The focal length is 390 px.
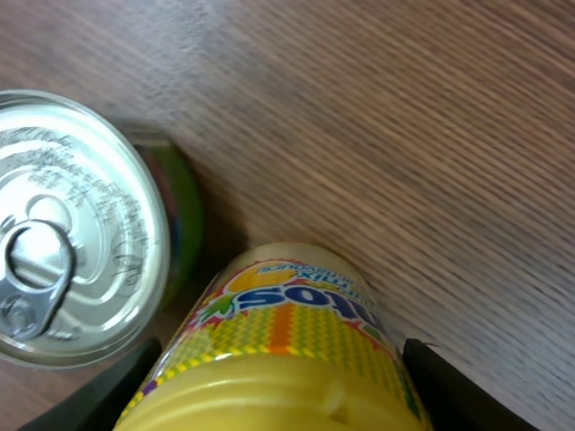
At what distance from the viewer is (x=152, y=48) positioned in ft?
0.40

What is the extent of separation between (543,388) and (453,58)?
112 millimetres

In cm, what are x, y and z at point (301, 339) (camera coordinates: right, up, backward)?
(0.2, -2.1, -6.5)

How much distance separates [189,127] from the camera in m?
0.13

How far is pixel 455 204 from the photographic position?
0.12 metres

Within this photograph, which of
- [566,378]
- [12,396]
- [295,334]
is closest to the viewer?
[295,334]

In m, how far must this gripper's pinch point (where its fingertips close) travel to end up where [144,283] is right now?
0.04

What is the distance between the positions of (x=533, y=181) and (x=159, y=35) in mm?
125

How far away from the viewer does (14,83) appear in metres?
0.13

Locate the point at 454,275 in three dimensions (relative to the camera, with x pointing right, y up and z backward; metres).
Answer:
(0.054, -0.020, -0.127)

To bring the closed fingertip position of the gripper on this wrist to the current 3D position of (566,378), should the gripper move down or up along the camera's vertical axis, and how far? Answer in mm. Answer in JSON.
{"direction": "down", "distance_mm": 20}

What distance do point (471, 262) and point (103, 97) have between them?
0.432 ft

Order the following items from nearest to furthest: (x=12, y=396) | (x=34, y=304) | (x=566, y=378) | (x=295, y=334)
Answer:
(x=295, y=334) → (x=34, y=304) → (x=566, y=378) → (x=12, y=396)

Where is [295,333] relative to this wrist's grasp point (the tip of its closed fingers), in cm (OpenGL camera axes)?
(0.3, 1.4, 2.8)

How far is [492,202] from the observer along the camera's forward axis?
122 millimetres

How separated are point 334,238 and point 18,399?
14.1cm

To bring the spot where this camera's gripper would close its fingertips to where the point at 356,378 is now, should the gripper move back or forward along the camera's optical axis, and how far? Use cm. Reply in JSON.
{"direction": "back", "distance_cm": 3.5}

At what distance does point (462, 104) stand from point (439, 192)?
27 millimetres

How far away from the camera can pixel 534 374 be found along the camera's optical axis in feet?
0.43

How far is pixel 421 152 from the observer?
0.12 meters

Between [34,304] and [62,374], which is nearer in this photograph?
[34,304]

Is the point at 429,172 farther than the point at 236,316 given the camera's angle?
Yes

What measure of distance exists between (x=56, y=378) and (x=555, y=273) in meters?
0.18

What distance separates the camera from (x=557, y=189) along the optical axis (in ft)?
0.39

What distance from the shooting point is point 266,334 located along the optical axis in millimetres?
66

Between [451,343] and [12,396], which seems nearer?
[451,343]

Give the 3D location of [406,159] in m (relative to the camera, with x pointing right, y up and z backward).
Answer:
(0.037, 0.017, -0.122)
